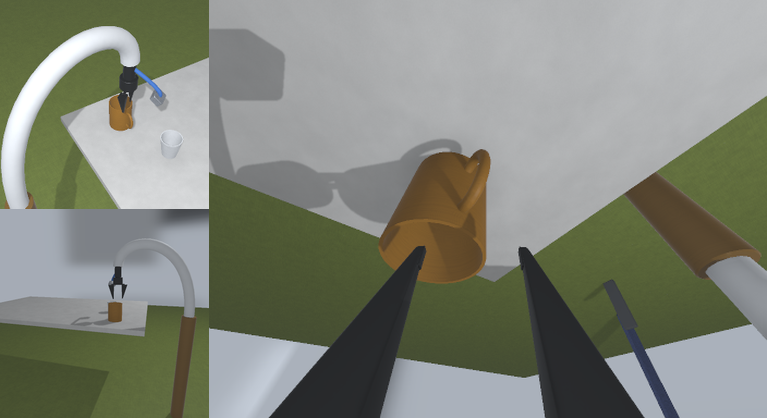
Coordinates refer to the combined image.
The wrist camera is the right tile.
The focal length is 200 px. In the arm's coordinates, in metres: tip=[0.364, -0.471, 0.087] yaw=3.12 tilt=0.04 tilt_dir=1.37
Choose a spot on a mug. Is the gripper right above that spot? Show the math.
Mug: at (442, 207)
Going straight down, the gripper lands at: (479, 157)
Gap right in the picture ≈ -0.025 m
Gap up in the picture ≈ 0.003 m
Picture right, in the arm's axes = (cos(yaw), sin(yaw)) = (cos(3.12), sin(3.12)) = (-1.000, 0.022)
Picture up, in the arm's axes = (-sin(yaw), cos(yaw)) = (-0.022, -1.000)
Move = gap right × picture right + gap up × picture up = -0.025 × (-1.000, 0.022) + 0.003 × (-0.022, -1.000) = (0.025, -0.004) m
New position = tip + move = (0.364, -0.471) + (0.025, -0.004) = (0.389, -0.475) m
Length of the move = √(0.025² + (-0.004)²) = 0.025 m
Lined up (within 0.02 m)? 0.025 ≥ 0.02, so no
